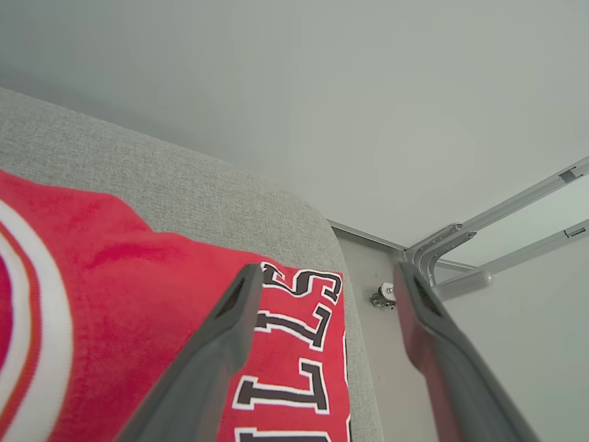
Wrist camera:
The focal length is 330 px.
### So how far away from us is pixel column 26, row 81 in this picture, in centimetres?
42.4

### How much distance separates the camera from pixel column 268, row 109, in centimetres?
46.9

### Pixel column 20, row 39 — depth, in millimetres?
377

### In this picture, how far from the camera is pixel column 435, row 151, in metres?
0.541

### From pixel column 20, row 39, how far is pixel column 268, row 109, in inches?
11.5

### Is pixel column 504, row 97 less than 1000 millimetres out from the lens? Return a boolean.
true

